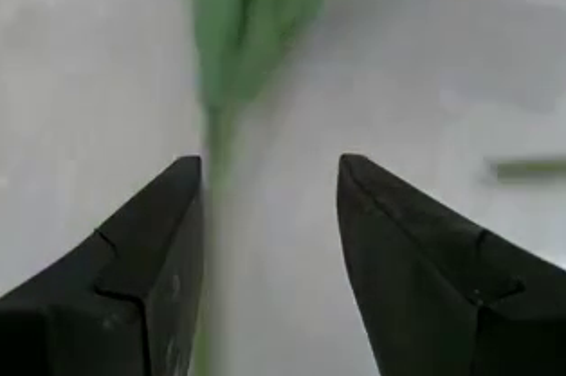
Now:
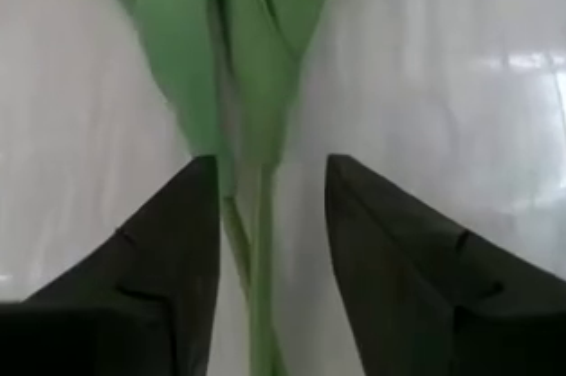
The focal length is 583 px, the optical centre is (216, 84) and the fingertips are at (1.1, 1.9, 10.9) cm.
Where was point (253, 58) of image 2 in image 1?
[256, 32]
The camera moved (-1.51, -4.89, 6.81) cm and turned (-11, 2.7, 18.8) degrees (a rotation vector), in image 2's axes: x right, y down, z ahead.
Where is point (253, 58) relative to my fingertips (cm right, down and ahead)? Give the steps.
Same point in image 1: (256, 32)
Lens distortion: small
With the camera's turn undone = (256, 32) rotated by (11, -2.7, -18.8) degrees = (192, -88)
Parallax in y = -88 - 58 = -146 px
Pixels from centre = -88 - 84 = -172 px
Depth = (focal length * move down - pixels from centre * move ahead) / parallax = (583 * (-4.89) - (-172) * 6.81) / (-146) = (-2850.87 - (-1171.32)) / (-146) = -1679.55 / (-146) = 11.5 cm
Right of the camera = (x - centre x) * depth / focal length = (253 - 216) * 11.5 / 583 = 0.7 cm
Down from the camera = (y - centre y) * depth / focal length = (58 - 84) * 11.5 / 583 = -0.5 cm
Offset = (right, down, depth) - fingertips = (0.7, -0.5, 11.5) - (1.1, 1.9, 10.9) = (-0.4, -2.4, 0.6) cm
Would the fingertips close on that exact spot? no
